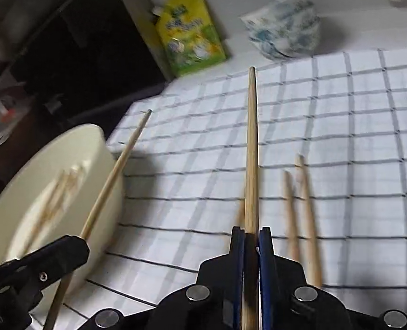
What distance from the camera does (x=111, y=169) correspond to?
12.96 inches

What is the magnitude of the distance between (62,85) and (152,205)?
63.3cm

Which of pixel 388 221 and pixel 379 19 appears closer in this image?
pixel 388 221

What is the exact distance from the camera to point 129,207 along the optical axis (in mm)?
347

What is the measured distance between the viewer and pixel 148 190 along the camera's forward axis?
1.156ft

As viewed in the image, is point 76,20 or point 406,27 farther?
point 76,20

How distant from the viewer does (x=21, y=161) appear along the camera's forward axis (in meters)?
0.478

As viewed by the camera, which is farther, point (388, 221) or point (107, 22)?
point (107, 22)

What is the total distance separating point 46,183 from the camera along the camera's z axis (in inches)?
18.45

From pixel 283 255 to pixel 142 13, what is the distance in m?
0.556

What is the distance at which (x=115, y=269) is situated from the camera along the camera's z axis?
0.277 metres

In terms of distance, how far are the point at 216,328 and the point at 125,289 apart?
0.214 meters

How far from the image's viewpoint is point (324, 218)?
209 mm

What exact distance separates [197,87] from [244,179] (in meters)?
0.251

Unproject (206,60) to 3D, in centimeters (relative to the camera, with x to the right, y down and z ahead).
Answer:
(0.1, -21.9, 57.4)

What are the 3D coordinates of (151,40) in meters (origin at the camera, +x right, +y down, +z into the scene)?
(-0.118, -0.265, 0.569)

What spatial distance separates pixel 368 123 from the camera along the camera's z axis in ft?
0.844
